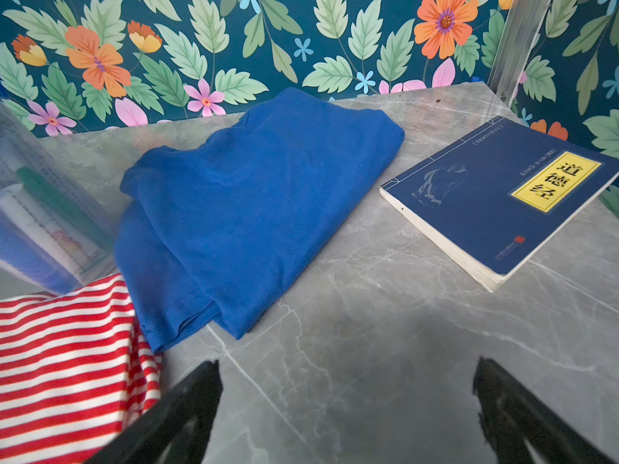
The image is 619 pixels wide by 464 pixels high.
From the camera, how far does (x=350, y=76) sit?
0.40m

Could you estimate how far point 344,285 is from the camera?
0.669 feet

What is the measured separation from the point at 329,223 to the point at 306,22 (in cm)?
29.9

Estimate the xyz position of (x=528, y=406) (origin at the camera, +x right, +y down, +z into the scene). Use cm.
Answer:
(5.4, 4.0, 5.8)

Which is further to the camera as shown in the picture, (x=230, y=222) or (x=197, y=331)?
(x=230, y=222)

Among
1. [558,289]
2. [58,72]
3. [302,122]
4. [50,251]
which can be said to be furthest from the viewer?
[58,72]

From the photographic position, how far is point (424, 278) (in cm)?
19.3

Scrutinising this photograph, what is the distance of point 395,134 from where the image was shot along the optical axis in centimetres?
26.0

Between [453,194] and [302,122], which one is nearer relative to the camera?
[453,194]

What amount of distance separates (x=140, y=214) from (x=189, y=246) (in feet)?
0.22

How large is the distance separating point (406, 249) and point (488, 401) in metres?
0.14

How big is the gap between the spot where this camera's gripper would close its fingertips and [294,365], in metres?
0.09

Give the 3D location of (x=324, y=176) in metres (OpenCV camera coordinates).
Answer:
(0.016, -0.049, 0.242)

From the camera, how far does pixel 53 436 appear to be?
0.567ft

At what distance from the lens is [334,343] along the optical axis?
17.9 centimetres

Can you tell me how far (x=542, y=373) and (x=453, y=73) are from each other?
1.339ft

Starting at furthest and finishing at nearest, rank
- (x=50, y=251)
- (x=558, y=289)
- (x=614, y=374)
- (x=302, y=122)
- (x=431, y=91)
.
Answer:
(x=431, y=91) → (x=302, y=122) → (x=50, y=251) → (x=558, y=289) → (x=614, y=374)

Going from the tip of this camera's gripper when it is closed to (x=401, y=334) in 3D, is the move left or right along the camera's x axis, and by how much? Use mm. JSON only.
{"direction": "right", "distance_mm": 51}

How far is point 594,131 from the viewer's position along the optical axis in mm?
252

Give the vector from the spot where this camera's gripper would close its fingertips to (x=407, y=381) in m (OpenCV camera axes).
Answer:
(0.048, 0.038, 0.061)

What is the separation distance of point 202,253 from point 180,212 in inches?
2.05

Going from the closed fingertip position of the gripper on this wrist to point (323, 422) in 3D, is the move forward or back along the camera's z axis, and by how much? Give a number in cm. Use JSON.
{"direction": "forward", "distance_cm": 5.9}

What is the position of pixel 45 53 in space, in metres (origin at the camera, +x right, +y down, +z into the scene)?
(-0.356, -0.230, 0.406)

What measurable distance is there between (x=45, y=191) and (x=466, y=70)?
19.95 inches

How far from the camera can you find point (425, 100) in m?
0.35

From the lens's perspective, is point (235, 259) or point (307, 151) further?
point (307, 151)

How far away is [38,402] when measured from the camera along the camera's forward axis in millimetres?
186
